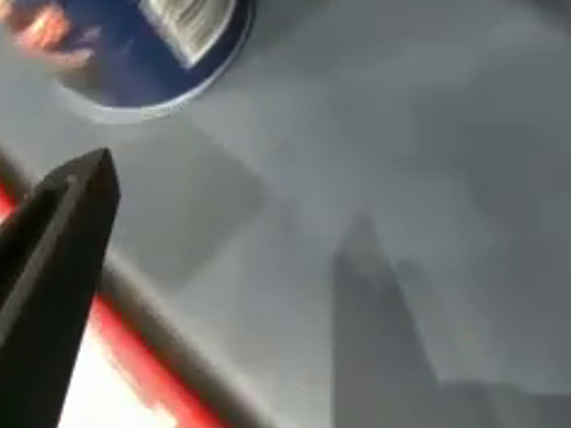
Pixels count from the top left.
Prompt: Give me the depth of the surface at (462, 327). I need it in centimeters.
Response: 20.8 centimeters.

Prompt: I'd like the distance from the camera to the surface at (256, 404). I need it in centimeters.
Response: 21.6 centimeters.

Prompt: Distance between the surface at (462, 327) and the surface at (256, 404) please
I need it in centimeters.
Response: 5.9 centimeters.

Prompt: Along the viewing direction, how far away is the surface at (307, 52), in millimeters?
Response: 247 millimeters.

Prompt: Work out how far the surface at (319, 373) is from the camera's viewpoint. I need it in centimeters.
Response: 21.4 centimeters.

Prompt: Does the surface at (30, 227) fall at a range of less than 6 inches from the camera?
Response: Yep.

